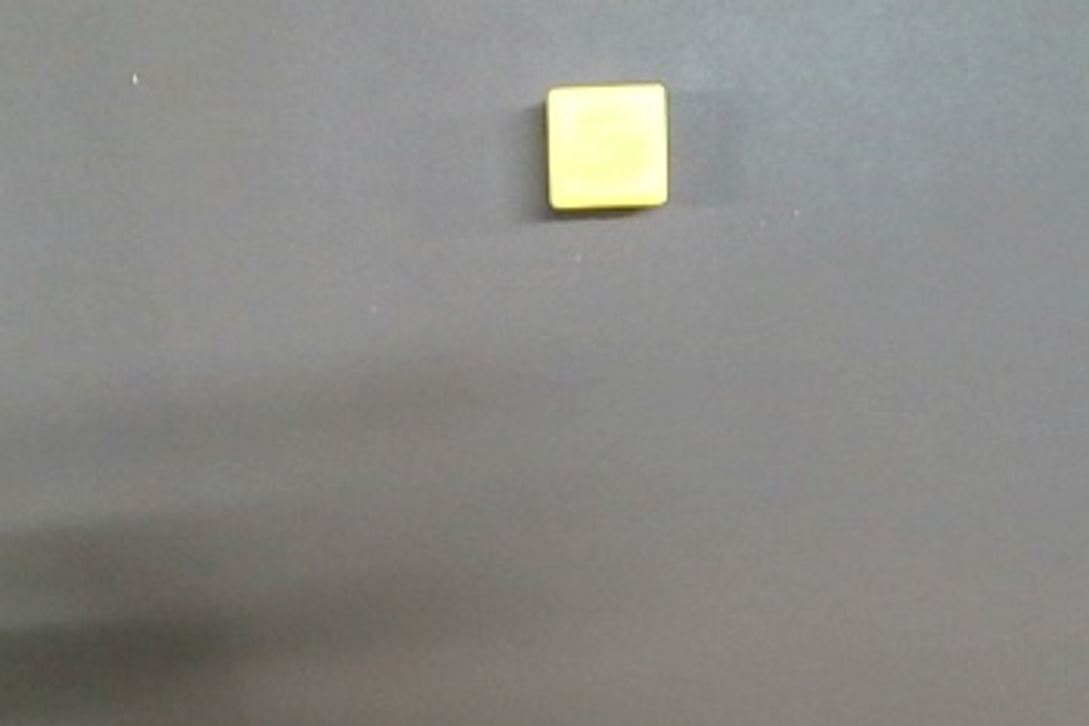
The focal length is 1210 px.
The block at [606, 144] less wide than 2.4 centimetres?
No.
